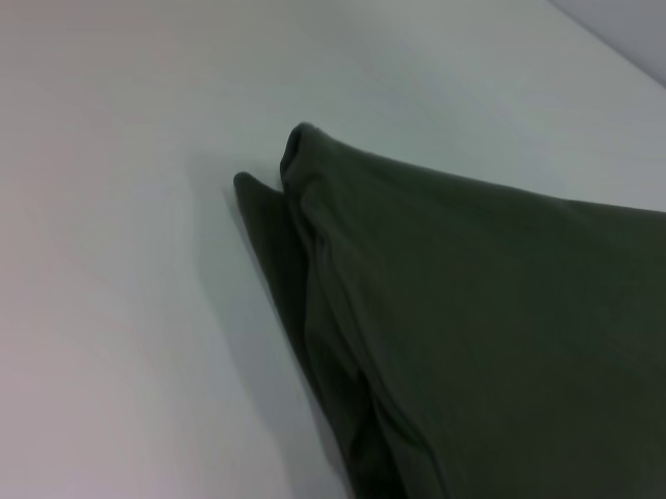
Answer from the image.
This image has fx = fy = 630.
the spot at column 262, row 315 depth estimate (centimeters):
27
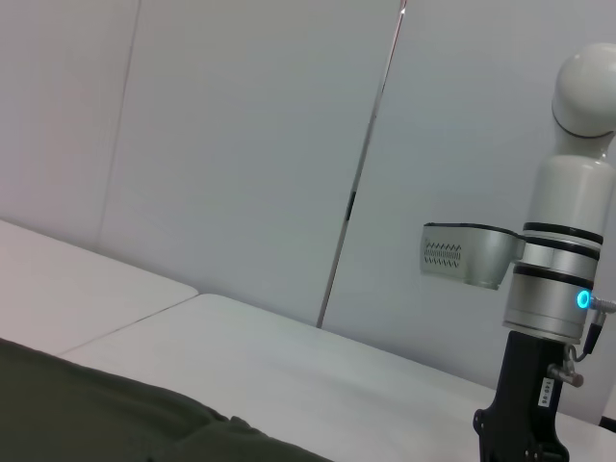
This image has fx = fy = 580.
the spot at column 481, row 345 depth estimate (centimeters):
77
